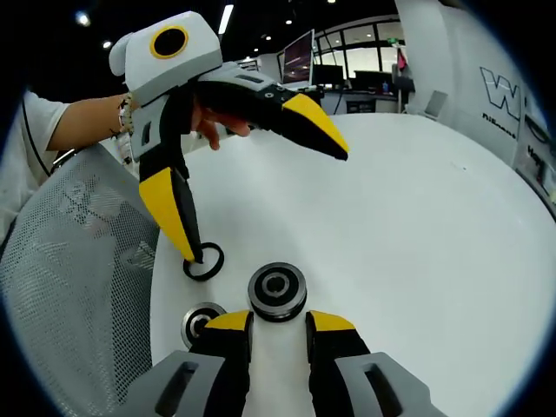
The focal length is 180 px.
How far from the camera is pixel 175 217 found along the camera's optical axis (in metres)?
0.073

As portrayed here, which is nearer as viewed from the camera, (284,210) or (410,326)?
(410,326)

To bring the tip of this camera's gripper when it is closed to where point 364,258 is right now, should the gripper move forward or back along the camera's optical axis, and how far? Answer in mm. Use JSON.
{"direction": "forward", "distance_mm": 20}

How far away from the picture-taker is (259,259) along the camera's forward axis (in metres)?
0.163

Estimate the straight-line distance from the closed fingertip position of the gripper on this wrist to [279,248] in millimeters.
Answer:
58

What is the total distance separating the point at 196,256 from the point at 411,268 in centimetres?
16.3

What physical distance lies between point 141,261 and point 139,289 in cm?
5.1

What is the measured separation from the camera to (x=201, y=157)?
0.411 meters

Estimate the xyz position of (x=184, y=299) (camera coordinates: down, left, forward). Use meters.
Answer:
(0.070, 0.087, 0.140)

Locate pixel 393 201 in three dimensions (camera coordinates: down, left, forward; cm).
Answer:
(-2.4, -13.6, 19.2)

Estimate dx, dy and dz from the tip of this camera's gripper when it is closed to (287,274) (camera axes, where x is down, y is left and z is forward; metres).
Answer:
(-0.024, -0.001, 0.001)

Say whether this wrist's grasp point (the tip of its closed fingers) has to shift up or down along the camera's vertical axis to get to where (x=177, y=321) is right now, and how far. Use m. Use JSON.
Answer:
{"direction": "down", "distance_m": 0.024}

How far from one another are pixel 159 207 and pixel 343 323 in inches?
4.21

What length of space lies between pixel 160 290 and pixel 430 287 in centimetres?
25.1

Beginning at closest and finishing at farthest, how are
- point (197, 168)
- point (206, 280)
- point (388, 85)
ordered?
point (206, 280) < point (197, 168) < point (388, 85)

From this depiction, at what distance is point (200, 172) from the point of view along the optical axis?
338 millimetres

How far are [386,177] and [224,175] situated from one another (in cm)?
26.1

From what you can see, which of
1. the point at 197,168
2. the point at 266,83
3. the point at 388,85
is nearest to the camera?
the point at 266,83

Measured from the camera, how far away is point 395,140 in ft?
1.132

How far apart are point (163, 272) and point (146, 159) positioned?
0.134 m

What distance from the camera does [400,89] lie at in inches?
54.02

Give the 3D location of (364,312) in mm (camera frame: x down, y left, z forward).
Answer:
(66, -61, 112)

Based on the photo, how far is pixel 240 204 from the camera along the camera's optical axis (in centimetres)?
23.1

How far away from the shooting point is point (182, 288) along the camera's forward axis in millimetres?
148

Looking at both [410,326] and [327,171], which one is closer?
[410,326]

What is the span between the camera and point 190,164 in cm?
38.9

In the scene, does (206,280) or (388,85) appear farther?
(388,85)
